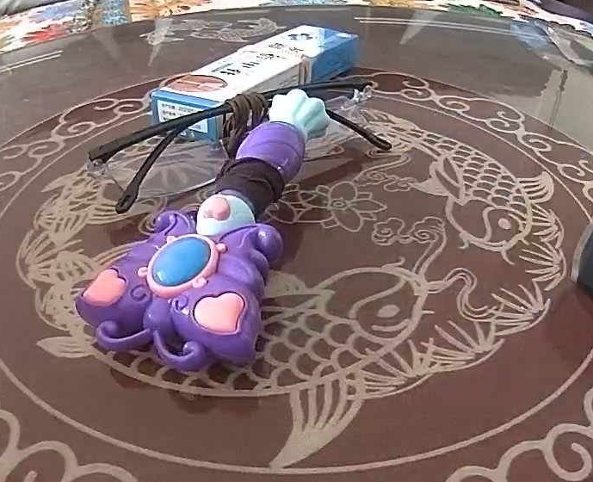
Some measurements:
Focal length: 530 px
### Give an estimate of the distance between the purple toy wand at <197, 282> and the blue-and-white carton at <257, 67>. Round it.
That's roughly 0.17 metres.

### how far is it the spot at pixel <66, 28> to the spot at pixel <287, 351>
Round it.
It's about 0.80 metres.

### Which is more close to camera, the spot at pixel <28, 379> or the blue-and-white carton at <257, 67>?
Going with the spot at pixel <28, 379>.

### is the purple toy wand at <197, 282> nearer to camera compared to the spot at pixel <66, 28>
yes

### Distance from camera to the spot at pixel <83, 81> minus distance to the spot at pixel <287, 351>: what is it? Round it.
The spot at pixel <83, 81> is 0.19 metres farther back.

